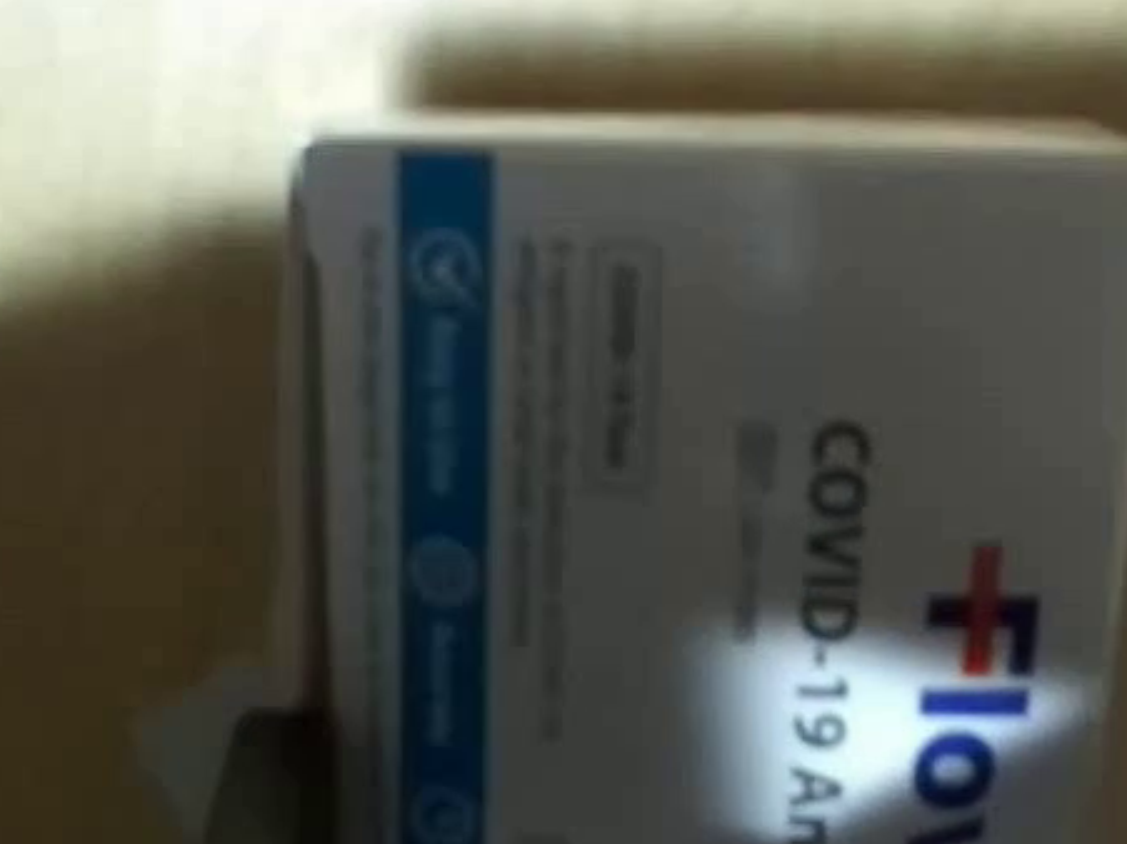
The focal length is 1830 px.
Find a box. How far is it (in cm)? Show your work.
Pixel: (733, 350)
Opposite edges: (323, 656), (1110, 656)
Apparent size = 1110 - 323 = 787 px
Real size: about 6.5 cm
Distance = focal length * real size / apparent size = 1830 * 6.5 / 787 = 15.1 cm
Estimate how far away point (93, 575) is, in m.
0.209
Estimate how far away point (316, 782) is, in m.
0.146
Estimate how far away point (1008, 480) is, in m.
0.146
